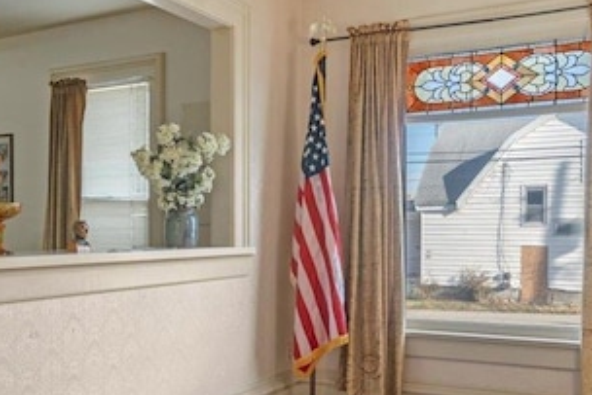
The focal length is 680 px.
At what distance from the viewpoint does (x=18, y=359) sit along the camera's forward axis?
2.49 meters

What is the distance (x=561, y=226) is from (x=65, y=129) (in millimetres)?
3338

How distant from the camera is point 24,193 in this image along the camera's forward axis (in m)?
5.13

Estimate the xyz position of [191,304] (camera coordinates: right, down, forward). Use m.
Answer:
(-0.52, 0.54, 3.39)

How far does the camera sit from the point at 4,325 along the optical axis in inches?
96.4

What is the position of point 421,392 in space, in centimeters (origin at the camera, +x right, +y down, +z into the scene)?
(72, 112, 385)

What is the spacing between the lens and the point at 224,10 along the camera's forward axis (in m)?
3.63

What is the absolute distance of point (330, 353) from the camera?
4119mm

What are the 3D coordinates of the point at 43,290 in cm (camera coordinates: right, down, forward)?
(-95, 35, 259)

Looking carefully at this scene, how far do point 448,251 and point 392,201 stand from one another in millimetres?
453

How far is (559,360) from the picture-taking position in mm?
3499

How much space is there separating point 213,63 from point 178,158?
66cm

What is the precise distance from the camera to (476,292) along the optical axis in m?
3.84

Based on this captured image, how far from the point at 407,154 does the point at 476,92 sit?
0.52 meters

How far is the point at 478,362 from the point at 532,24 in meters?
1.88

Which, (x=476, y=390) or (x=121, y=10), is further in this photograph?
(x=121, y=10)

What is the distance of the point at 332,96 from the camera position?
4.20m

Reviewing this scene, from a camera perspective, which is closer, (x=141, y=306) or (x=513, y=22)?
(x=141, y=306)

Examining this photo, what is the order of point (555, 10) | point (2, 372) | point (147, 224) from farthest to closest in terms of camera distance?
point (147, 224) > point (555, 10) > point (2, 372)

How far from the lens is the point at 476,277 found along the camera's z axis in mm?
3842

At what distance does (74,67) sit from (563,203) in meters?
3.36

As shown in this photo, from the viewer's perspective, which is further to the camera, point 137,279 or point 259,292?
point 259,292

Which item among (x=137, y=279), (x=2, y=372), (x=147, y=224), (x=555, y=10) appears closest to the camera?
(x=2, y=372)
